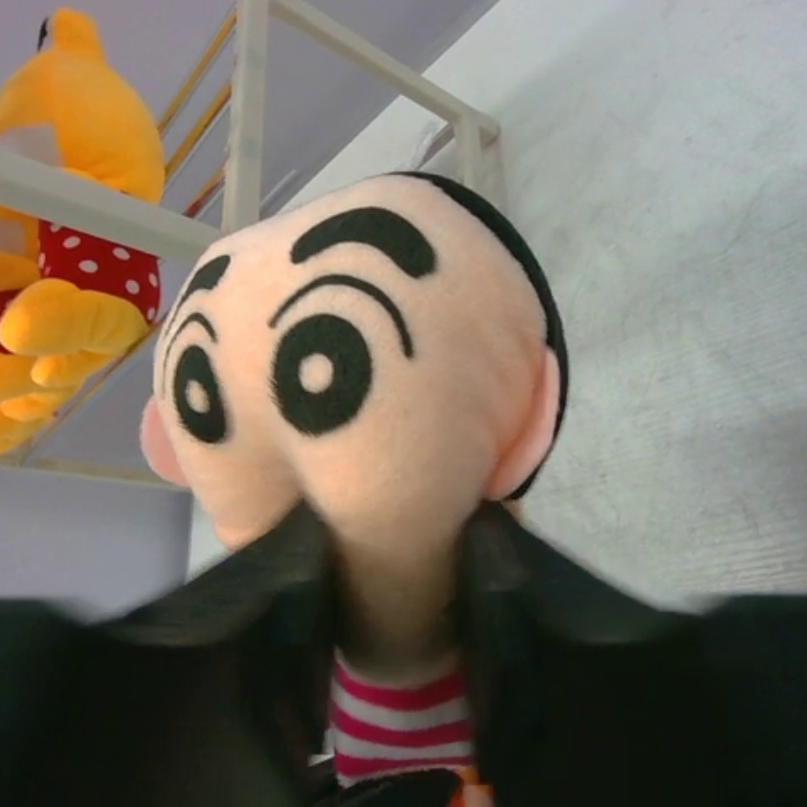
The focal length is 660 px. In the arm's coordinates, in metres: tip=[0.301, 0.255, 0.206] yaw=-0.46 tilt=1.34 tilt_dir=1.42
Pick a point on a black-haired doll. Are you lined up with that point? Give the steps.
Black-haired doll: pixel (355, 370)
Going straight down, the gripper lands at: (388, 484)
Error right in the image ~ 0.027 m, after correcting for the viewing angle (in raw pixels, the point is left of the landing spot)
Error up in the image ~ 0.012 m
Image right, in the arm's axes = (cos(yaw), sin(yaw)) = (cos(-0.46), sin(-0.46)) = (0.896, -0.444)
Image up, in the arm's axes = (-sin(yaw), cos(yaw)) = (0.444, 0.896)
Move = error right * image right + error up * image up = 0.027 * (0.896, -0.444) + 0.012 * (0.444, 0.896) = (0.030, -0.001) m
New position = tip + move = (0.301, 0.255) + (0.030, -0.001) = (0.331, 0.254) m
Length of the move = sqrt(0.030**2 + (-0.001)**2) = 0.030 m
Lined up (within 0.02 m)? 0.030 >= 0.02, so no
